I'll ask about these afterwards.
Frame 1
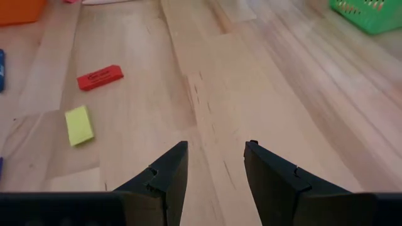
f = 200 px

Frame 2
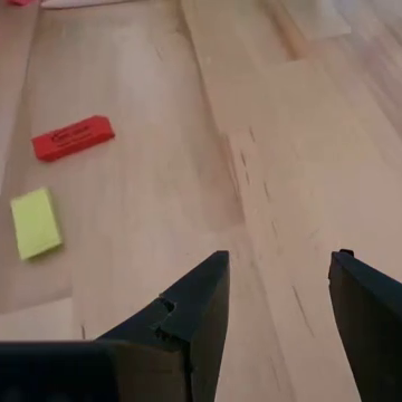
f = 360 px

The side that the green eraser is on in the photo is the left.
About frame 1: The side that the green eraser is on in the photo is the left.
